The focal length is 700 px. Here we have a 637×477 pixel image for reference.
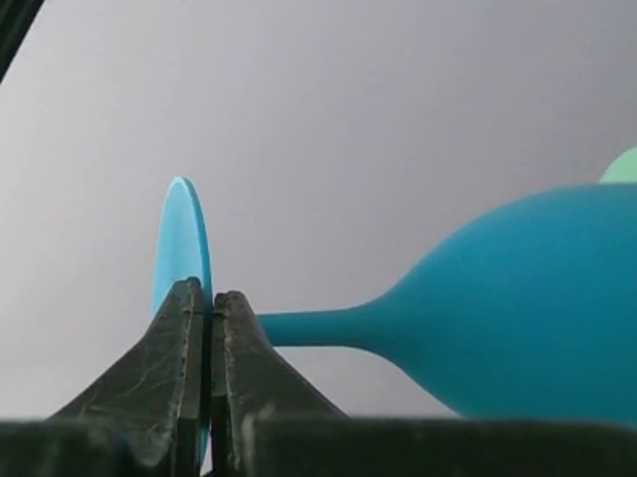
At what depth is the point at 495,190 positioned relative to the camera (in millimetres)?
782

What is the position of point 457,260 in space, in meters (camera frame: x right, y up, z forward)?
(0.030, -0.005, 0.163)

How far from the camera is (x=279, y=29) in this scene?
767 millimetres

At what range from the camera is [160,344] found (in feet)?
0.333

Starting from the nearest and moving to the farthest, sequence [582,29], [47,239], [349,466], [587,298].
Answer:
[349,466] → [587,298] → [582,29] → [47,239]

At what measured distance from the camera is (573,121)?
2.516 ft

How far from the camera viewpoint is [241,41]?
0.771 m

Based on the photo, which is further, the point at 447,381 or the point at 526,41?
the point at 526,41

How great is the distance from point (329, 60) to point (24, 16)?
2.237 m

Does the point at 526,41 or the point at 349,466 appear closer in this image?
the point at 349,466

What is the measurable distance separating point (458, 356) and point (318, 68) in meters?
0.653

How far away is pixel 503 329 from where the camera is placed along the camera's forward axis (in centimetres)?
15.2

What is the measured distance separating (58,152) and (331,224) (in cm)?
33.5

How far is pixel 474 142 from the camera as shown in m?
0.775

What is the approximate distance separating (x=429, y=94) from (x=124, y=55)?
1.138 ft

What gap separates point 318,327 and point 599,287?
58 millimetres

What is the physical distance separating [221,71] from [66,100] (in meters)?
0.190

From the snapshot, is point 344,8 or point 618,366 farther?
point 344,8

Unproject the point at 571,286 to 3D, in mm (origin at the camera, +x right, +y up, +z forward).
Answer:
(51, -10, 152)

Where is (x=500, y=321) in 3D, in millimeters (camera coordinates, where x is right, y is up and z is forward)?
(37, -17, 152)

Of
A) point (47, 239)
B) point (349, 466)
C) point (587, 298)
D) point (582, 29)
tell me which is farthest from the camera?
point (47, 239)

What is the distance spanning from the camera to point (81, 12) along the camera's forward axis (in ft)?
2.542

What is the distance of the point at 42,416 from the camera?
85.1cm
